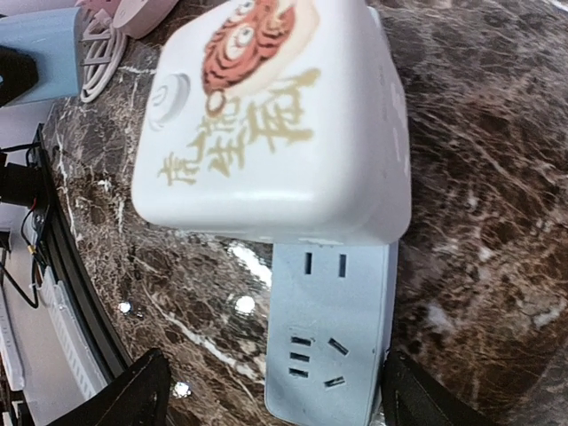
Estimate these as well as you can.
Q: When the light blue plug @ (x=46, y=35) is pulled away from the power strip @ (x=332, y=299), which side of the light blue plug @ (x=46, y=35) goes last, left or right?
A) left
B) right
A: B) right
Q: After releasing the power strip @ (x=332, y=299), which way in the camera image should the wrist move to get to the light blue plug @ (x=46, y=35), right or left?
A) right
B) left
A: B) left
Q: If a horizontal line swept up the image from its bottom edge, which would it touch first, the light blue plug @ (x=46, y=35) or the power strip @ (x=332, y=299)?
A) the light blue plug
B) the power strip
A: B) the power strip
